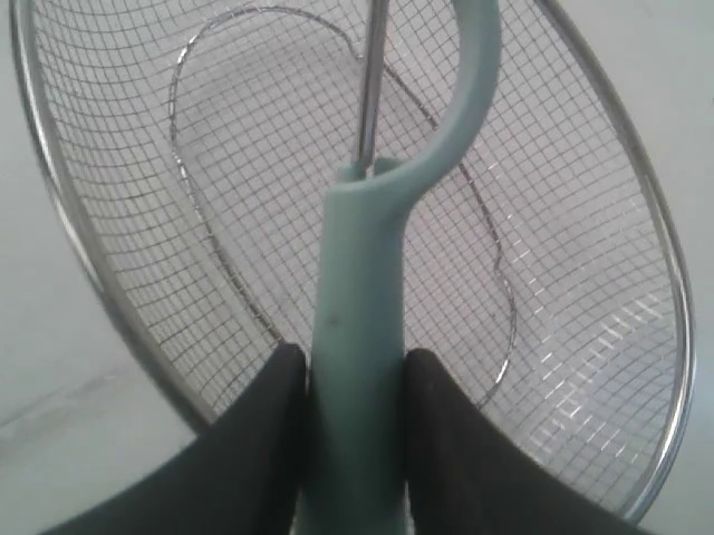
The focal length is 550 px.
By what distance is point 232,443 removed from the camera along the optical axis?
0.083 m

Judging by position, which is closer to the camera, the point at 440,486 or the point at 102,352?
the point at 440,486

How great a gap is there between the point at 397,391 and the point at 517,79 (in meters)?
0.224

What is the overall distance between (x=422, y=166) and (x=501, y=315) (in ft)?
0.570

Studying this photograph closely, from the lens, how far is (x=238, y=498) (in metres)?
0.068

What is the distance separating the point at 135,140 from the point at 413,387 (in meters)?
0.183

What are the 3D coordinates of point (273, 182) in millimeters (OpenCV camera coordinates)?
(-37, -28, 248)

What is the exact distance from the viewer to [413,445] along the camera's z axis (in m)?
0.095

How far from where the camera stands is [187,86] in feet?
0.801

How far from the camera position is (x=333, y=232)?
11.1 cm

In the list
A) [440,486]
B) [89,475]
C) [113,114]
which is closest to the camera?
[440,486]

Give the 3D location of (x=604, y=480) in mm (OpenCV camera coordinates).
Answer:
(120, 114, 268)

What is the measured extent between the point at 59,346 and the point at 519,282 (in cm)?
20.4

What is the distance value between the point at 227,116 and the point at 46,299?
0.345 feet

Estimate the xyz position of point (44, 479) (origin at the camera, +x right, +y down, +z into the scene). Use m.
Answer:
(-0.109, 0.082, 0.194)

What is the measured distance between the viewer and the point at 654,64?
34.5 centimetres

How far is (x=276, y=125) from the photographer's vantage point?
0.255 metres

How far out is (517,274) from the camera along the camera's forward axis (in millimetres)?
276

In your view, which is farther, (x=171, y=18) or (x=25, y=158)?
(x=171, y=18)

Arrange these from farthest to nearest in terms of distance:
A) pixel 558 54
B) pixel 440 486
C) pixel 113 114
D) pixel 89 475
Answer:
pixel 558 54
pixel 113 114
pixel 89 475
pixel 440 486

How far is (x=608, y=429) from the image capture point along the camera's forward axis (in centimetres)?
27.6

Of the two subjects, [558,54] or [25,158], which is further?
[558,54]
